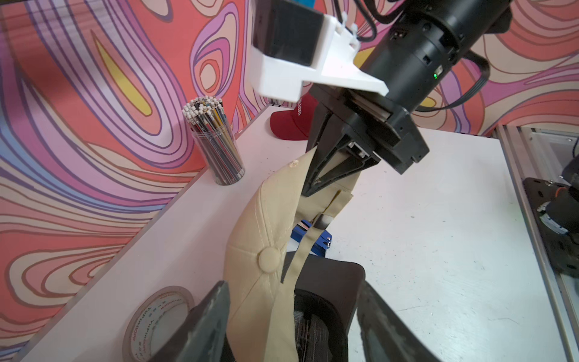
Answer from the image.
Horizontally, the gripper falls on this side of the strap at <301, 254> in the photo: left
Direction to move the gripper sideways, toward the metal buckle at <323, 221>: right.
